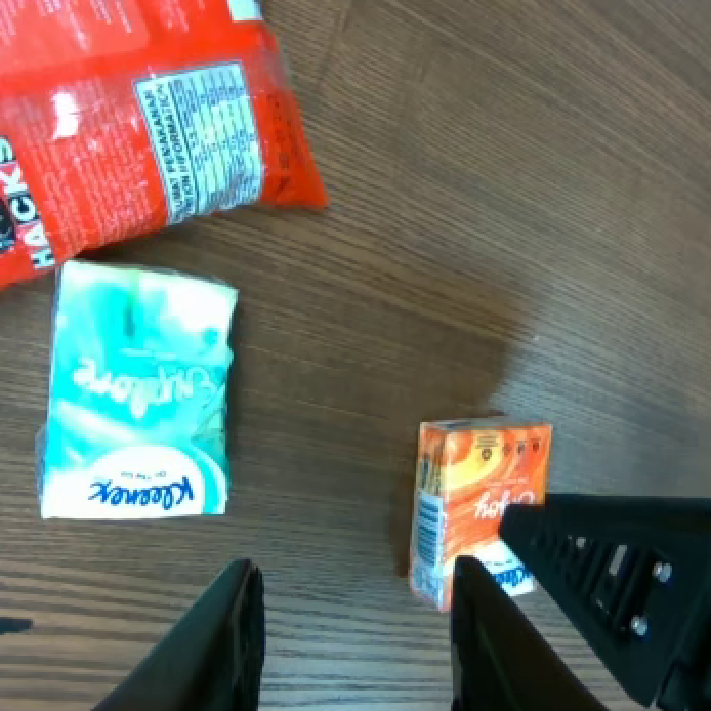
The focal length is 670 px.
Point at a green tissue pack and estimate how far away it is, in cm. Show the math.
Pixel: (138, 388)
Opposite edges: (130, 518), (143, 268)
Size in the image = √((143 − 130)² + (518 − 268)²) = 250 px
Actual size ≈ 7.2 cm
Depth = focal length × actual size ÷ size in the image = 670 × 7.2 ÷ 250 = 19.3 cm
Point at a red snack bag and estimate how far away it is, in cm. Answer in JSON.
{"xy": [9, 130], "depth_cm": 16.0}
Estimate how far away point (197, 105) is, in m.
0.181
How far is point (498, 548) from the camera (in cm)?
27.3
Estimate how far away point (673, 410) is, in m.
0.358
